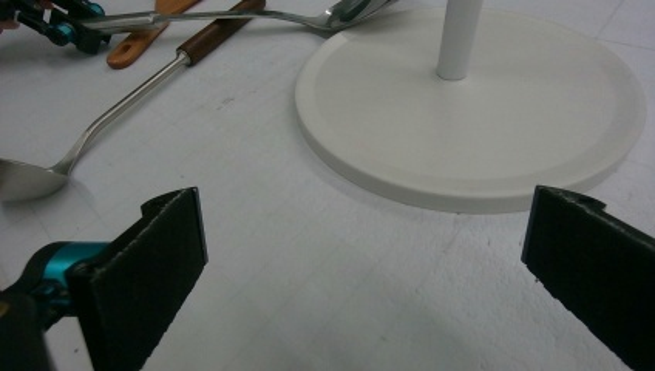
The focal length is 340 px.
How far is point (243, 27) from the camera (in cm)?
33.4
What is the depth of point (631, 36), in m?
0.243
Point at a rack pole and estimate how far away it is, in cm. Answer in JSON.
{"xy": [458, 37], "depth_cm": 19.5}
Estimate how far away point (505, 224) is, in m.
0.153
